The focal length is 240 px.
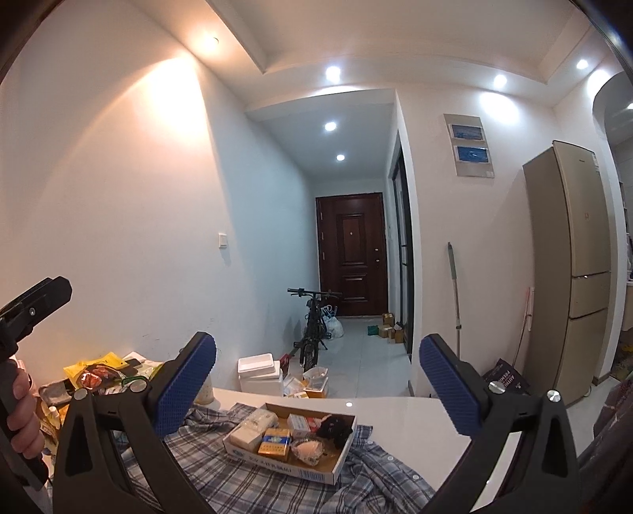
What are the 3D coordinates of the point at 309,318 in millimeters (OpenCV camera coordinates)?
(-66, 605, 2681)

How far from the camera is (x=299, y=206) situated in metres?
3.364

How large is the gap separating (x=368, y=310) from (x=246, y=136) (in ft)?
11.362

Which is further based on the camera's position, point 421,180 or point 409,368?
point 409,368

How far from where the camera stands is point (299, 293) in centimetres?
221.7

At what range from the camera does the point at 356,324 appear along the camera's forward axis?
3.913 metres

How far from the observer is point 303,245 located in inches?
137.37

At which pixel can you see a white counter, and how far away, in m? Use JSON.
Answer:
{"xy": [404, 419], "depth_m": 0.487}

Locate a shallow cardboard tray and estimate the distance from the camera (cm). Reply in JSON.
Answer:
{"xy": [273, 461], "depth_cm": 33.0}

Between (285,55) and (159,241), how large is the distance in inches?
60.42

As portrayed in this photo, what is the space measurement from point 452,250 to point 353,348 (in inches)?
75.48

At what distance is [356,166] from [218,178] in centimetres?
257.8

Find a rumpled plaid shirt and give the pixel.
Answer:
(245, 471)

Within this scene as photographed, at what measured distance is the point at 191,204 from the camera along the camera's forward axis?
1.200m

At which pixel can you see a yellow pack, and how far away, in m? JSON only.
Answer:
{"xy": [273, 439], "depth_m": 0.390}

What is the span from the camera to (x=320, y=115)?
6.668ft

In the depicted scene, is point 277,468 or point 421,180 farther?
point 421,180

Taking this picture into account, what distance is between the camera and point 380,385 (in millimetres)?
1914

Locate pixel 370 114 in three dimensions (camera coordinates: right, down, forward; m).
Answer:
(0.526, -1.440, 1.968)

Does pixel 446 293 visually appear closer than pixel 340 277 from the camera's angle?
Yes

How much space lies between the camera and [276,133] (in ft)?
7.678
